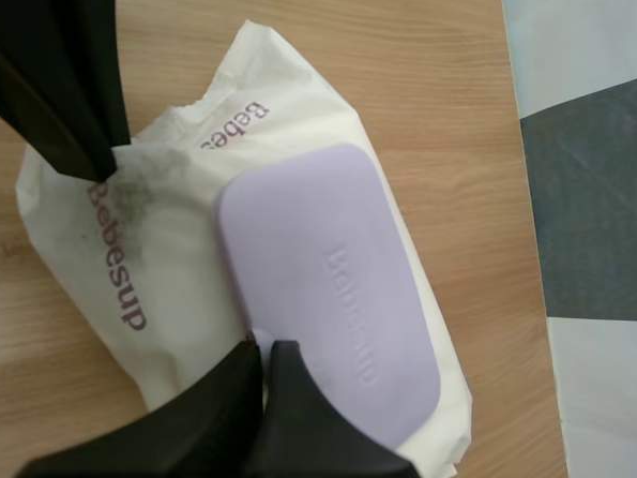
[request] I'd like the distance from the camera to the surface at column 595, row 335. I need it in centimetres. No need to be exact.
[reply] Around 28 centimetres.
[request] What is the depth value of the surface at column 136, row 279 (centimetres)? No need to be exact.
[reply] Around 12 centimetres.
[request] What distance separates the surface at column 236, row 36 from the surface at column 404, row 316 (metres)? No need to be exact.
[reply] Around 0.15 metres.
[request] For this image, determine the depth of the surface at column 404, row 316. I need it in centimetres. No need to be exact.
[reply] Around 13 centimetres.
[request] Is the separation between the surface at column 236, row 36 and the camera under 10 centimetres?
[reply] No.
